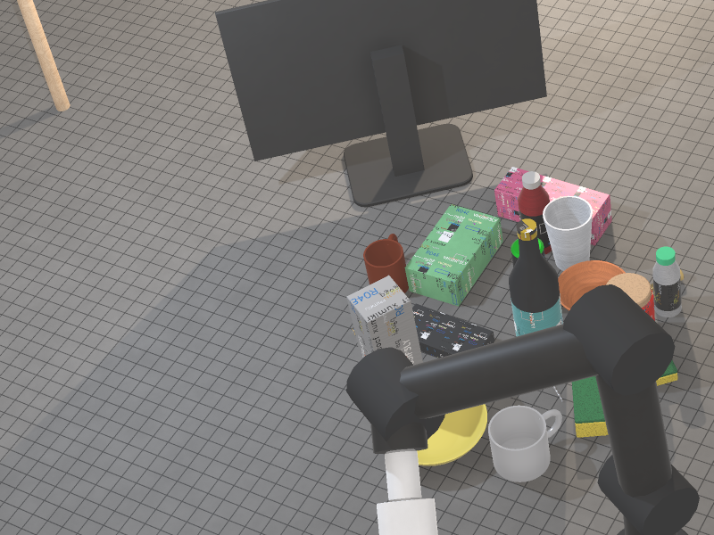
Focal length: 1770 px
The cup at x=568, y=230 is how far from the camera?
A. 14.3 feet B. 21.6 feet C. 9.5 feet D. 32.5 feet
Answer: C
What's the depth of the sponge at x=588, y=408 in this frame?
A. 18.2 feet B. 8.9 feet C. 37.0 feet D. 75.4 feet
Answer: B
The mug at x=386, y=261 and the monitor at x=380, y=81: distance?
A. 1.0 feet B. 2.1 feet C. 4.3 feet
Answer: A
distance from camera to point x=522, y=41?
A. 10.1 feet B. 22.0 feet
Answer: A
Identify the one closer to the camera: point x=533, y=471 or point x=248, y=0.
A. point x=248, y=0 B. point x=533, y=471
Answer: B
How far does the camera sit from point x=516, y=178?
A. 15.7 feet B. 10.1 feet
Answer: B
